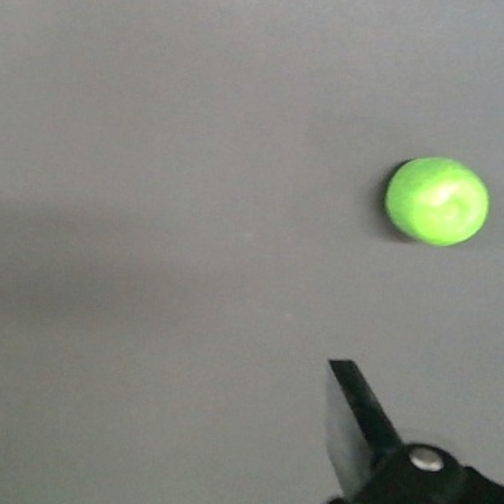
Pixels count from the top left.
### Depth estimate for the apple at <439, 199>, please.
Approximately 46.6 cm

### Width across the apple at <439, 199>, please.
Approximately 8.2 cm

